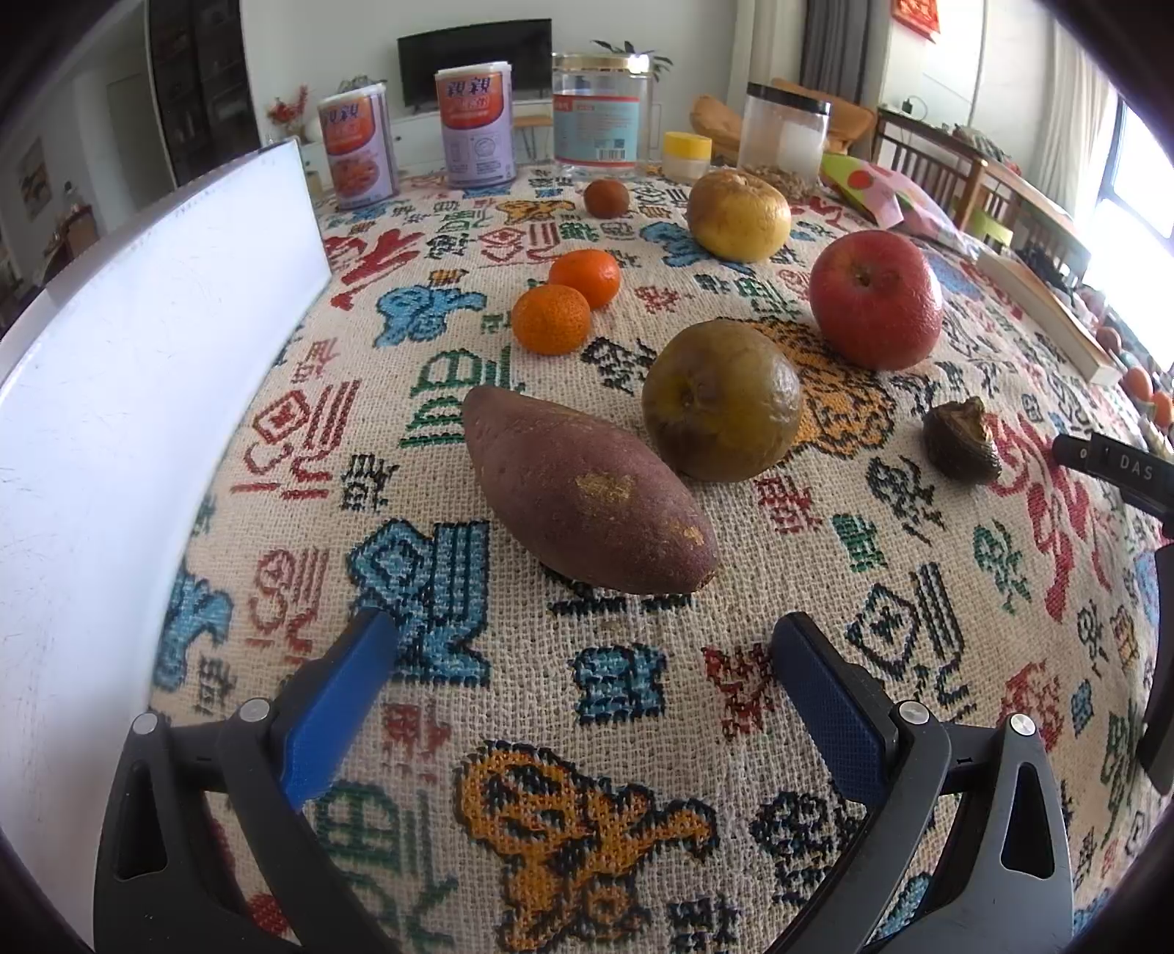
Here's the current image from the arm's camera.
The distance from the camera to the red apple at (x=874, y=293) is six inches.
The distance of the red apple at (x=874, y=293) from the reddish-brown sweet potato at (x=580, y=492) is about six inches.
The dark round fruit at (x=723, y=395) appears at a camera distance of four inches.
